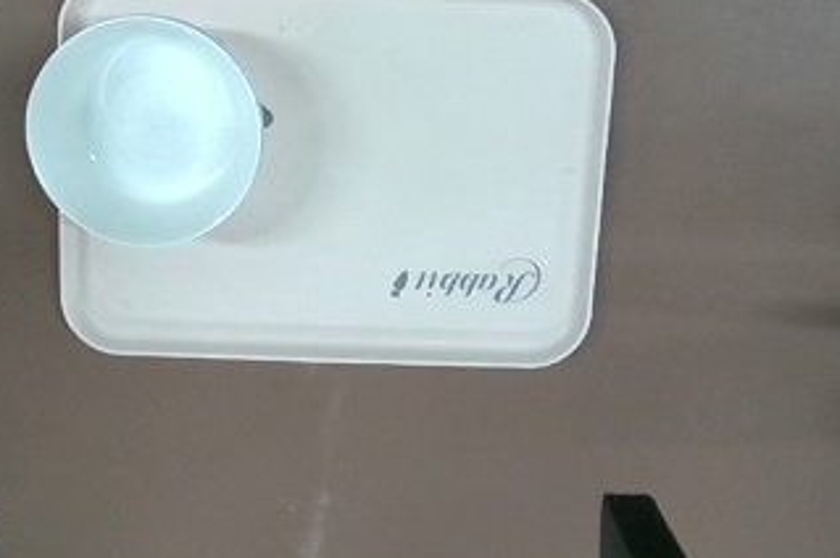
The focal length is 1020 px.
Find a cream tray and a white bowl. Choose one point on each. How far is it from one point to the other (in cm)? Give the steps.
Cream tray: at (414, 175), depth ~ 58.2 cm
White bowl: at (143, 130), depth ~ 55.6 cm
Difference in the image plane ~ 15.1 cm
Depth difference = 58.2 - 55.6 = 2.6 cm
Straight-line distance = sqrt(difference in the image plane**2 + depth difference**2) = sqrt(15.1**2 + 2.6**2) = 15.3 cm
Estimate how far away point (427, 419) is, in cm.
61.2
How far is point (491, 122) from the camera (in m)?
0.577
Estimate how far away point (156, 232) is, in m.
0.541
